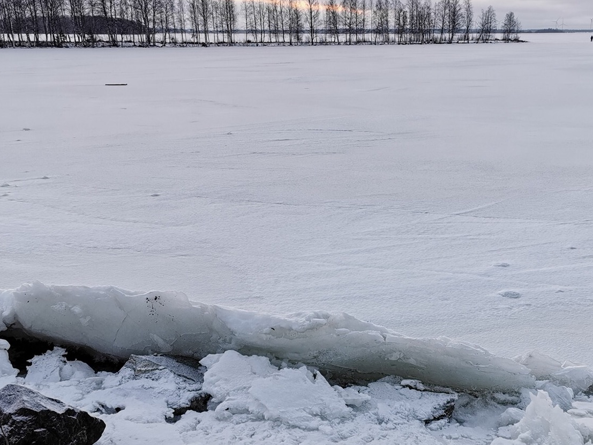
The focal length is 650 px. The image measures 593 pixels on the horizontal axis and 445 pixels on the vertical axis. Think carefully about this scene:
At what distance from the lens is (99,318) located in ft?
12.8

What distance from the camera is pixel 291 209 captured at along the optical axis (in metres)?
6.20

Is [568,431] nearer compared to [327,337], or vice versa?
[568,431]

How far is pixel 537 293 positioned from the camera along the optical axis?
414 centimetres

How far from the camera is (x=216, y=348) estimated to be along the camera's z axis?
12.3 feet

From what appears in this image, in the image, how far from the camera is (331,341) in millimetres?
3498

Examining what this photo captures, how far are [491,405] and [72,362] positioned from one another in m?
2.38

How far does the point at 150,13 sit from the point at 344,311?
7042 centimetres

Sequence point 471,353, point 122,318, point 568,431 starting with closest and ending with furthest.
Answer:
point 568,431
point 471,353
point 122,318

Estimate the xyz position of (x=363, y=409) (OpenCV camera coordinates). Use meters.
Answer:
(0.35, 0.96, 3.24)

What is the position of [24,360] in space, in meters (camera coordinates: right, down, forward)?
(-1.59, 0.82, 3.88)

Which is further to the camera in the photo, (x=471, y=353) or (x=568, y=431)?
(x=471, y=353)

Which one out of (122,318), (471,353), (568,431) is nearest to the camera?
(568,431)

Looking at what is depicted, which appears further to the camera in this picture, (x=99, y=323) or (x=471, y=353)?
(x=99, y=323)

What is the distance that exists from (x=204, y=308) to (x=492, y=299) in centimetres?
183

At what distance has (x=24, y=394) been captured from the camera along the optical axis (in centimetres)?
283

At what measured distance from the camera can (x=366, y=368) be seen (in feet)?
11.5

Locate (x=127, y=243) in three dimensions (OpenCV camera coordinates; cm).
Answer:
(-136, 18, 540)

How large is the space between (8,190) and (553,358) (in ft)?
19.7

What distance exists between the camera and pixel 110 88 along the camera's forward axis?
1824cm

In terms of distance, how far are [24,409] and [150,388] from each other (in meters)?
0.84

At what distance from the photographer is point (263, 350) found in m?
3.62

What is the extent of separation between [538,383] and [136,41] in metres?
68.1
